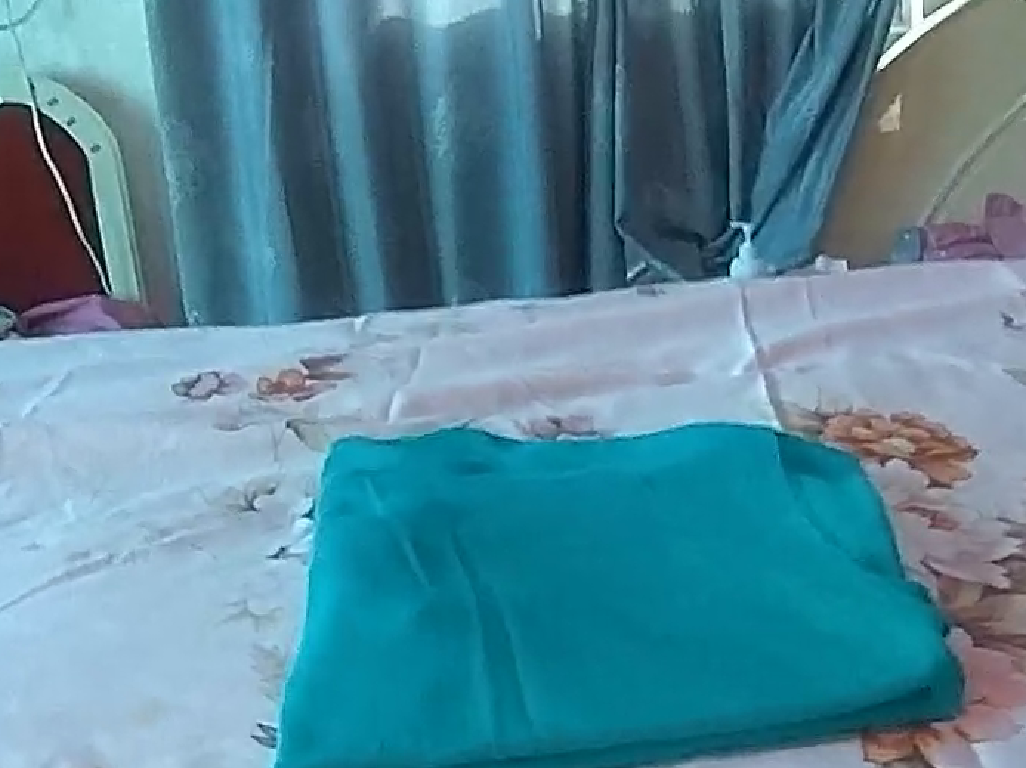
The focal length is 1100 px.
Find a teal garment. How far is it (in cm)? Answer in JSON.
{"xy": [559, 607], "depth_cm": 43.8}
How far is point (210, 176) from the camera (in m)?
1.690
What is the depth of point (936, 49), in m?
1.730
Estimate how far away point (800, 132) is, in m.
1.751
